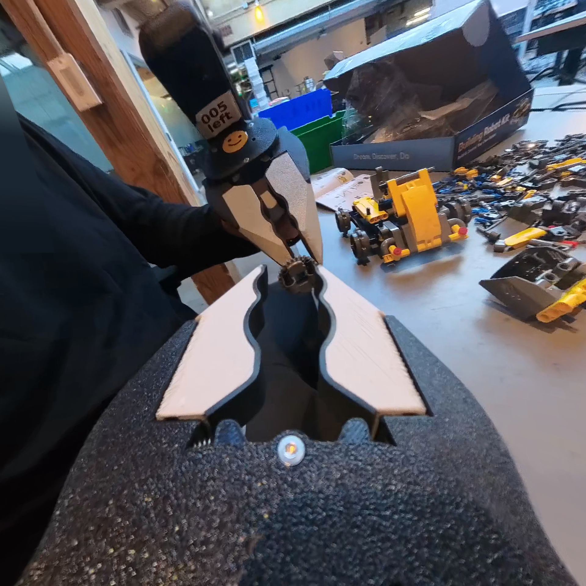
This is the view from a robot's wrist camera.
| pixel 93,148 distance from viewpoint | 3298 millimetres |
| farther from camera (pixel 175,160 vs pixel 53,66) | pixel 175,160 |
| straight-line distance pixel 511,371 to pixel 93,148 | 4663 millimetres |
| 3D distance between pixel 175,160 and pixel 53,66 | 376 millimetres |
| pixel 467,192 distance from viewpoint | 340 millimetres |
| pixel 347,556 camera depth | 39 millimetres |
| depth at pixel 511,371 | 158 millimetres |
| pixel 185,227 distance from viewpoint | 389 millimetres |
